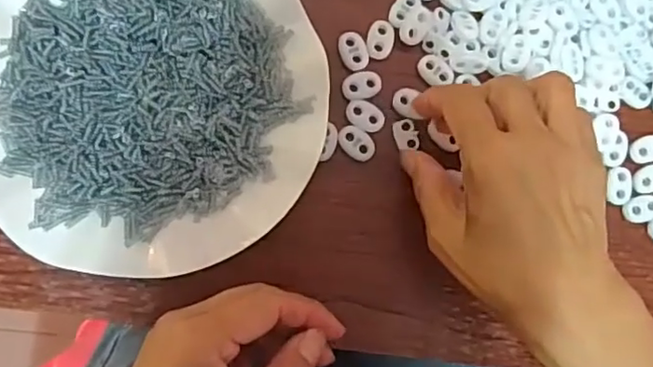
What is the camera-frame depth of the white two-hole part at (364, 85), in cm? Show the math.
Edge pixels: (341, 85), (381, 85)
Physical span across the line of sight ≈ 2.3 cm
Span in pixels = 381 − 341 = 40 px
Focal length ≈ 600 px
Depth = focal length × physical span / span in pixels = 600 × 2.3 / 40 = 34.5 cm
